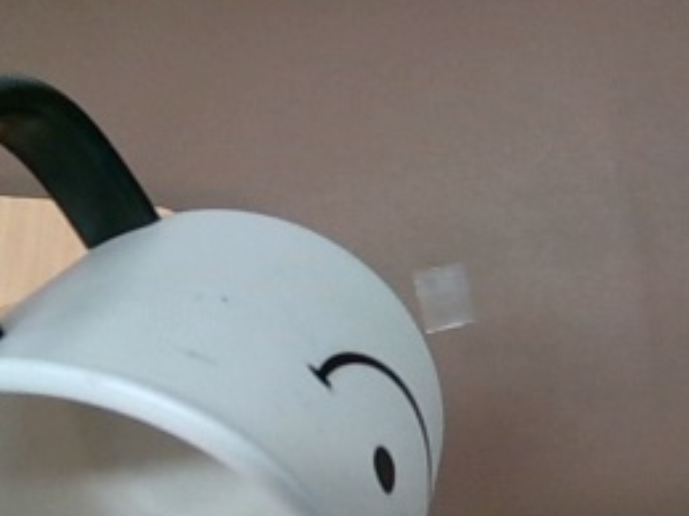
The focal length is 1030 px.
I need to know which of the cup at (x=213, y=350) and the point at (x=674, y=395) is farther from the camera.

The point at (x=674, y=395)

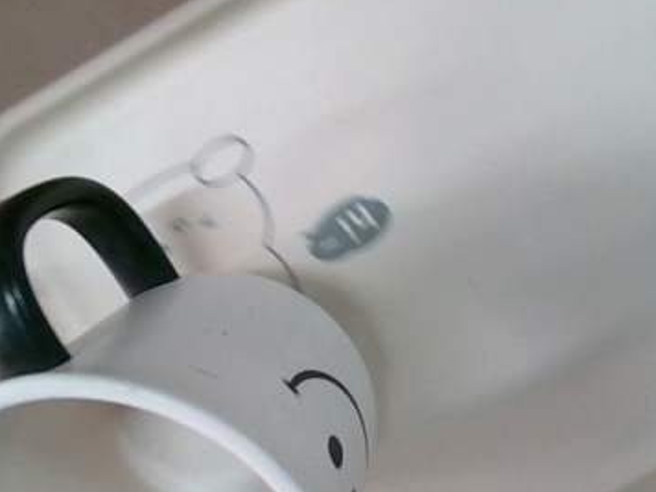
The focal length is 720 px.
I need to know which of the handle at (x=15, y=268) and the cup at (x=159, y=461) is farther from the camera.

The cup

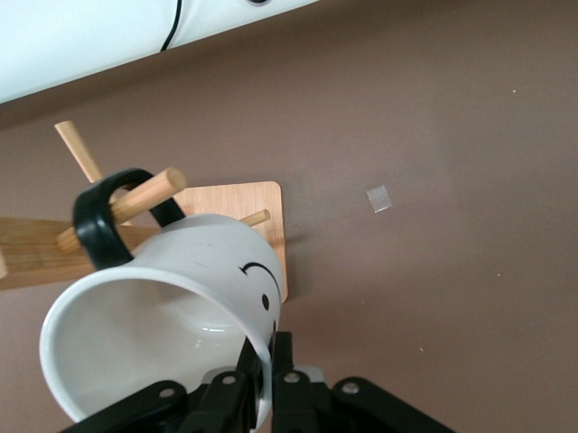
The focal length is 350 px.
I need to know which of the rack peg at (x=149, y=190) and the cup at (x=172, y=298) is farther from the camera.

The cup

